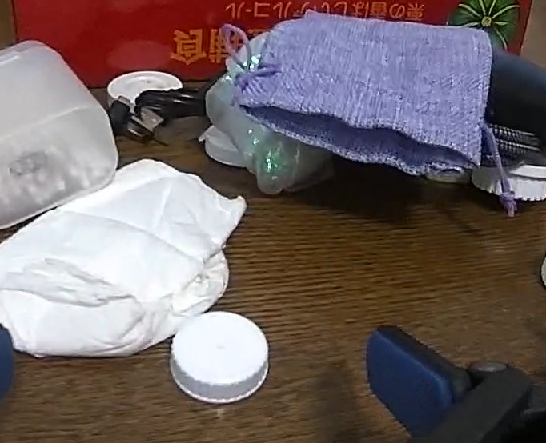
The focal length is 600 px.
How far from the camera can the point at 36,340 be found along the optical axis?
0.172 meters

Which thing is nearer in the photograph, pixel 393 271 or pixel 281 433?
pixel 281 433

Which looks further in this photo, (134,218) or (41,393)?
(134,218)

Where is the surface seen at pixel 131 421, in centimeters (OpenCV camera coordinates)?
(-4.0, 5.9, 16.3)

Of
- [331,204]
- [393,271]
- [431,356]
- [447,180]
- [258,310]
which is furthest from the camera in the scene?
[447,180]

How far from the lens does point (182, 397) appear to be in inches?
6.77

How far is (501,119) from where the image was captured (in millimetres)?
240

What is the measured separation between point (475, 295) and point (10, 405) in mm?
167

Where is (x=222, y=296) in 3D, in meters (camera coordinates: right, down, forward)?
(-0.018, 0.026, 0.207)

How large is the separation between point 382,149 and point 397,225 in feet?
0.149

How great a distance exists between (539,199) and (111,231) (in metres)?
0.187

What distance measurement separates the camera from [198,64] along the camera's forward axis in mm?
331

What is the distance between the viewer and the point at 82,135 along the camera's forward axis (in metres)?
0.218

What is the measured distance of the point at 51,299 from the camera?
17.9 centimetres

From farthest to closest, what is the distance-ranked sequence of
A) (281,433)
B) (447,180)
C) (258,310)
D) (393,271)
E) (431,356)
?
1. (447,180)
2. (393,271)
3. (258,310)
4. (281,433)
5. (431,356)

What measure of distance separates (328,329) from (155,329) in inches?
2.28

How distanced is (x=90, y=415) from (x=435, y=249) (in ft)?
0.484

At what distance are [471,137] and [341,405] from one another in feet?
0.349

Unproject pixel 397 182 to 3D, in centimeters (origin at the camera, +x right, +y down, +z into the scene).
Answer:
(5.8, -1.8, 27.2)

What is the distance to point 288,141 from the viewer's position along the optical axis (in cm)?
24.0

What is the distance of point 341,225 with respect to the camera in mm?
245

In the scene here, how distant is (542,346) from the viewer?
19.8cm

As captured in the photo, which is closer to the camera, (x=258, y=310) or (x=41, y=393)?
(x=41, y=393)
